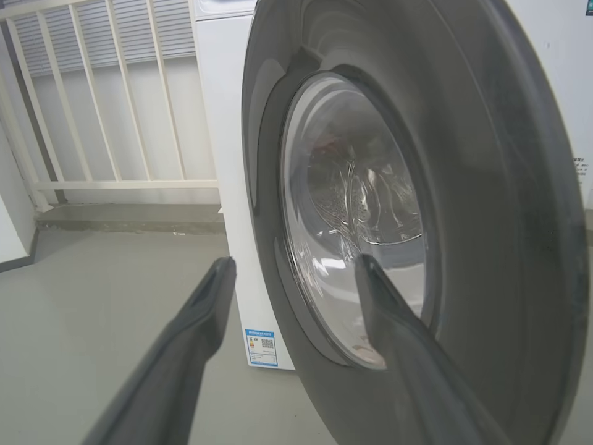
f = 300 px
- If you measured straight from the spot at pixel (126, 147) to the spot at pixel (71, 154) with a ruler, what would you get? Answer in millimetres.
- 277 mm
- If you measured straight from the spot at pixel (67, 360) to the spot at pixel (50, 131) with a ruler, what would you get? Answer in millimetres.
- 1147 mm
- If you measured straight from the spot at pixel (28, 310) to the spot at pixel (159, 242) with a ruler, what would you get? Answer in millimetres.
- 480 mm
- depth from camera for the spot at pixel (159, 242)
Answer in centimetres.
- 122.5 cm
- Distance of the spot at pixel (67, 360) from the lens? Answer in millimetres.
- 685 mm
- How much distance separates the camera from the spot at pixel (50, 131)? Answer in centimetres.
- 134.6 cm
